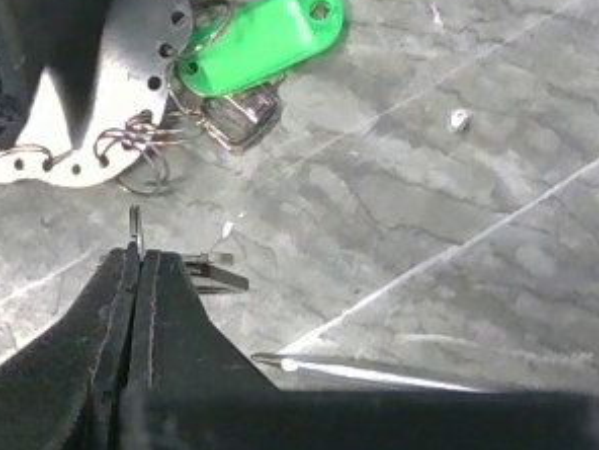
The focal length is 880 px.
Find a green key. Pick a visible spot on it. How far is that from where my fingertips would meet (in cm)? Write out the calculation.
Where the fingertips would meet: at (147, 271), depth ≈ 14.9 cm
Green key: at (282, 31), depth ≈ 24.2 cm
Ahead = object depth - fingertip depth = 24.2 - 14.9 = 9.3 cm
Right of the fingertips ≈ 3.3 cm
Down from the fingertips ≈ -5.4 cm
Total distance = √(ahead² + right² + down²) = √(9.3² + 3.3² + (-5.4)²) = 11.2 cm
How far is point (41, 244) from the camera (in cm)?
26.1
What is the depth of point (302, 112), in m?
0.244
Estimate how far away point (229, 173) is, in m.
0.247
